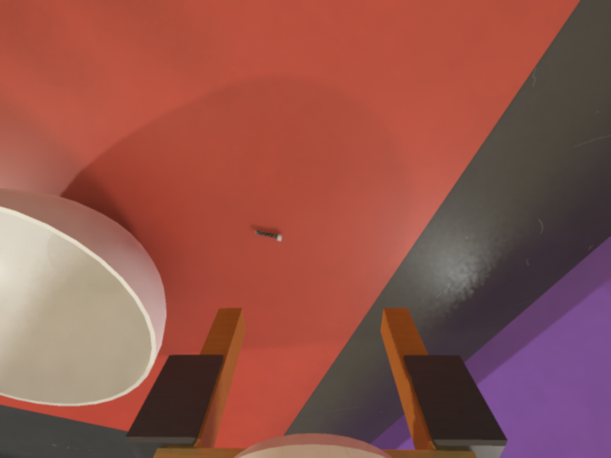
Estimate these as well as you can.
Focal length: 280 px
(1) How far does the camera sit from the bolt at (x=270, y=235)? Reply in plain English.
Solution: That's 23.4 centimetres.
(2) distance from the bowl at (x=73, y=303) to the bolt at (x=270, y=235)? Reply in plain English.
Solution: I get 20.0 centimetres.
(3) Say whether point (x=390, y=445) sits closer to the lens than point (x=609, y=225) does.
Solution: nope
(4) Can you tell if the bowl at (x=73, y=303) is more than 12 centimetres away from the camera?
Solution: yep
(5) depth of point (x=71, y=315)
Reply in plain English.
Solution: It's 26.1 centimetres away.
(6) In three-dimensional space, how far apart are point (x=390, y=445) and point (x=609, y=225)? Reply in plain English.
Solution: Roughly 49.6 centimetres in a straight line.
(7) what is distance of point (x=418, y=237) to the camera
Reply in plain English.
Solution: Looks like 24.1 centimetres.
